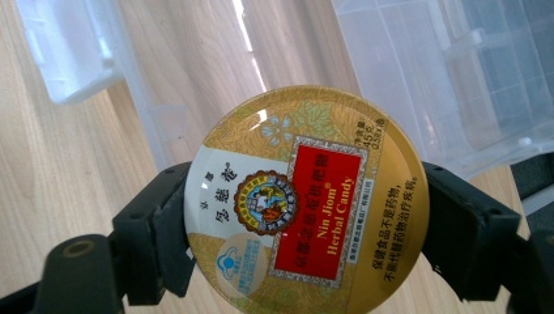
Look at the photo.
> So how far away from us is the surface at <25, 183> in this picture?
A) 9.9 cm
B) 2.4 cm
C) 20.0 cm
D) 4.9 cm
C
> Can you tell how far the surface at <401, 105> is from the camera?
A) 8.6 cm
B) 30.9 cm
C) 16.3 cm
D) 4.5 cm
B
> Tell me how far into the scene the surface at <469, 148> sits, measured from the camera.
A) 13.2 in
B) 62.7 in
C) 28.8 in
A
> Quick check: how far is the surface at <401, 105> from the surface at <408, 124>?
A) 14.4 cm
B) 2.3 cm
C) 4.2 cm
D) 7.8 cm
B
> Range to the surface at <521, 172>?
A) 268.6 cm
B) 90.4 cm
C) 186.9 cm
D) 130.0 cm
D
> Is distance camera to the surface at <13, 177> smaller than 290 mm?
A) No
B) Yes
B
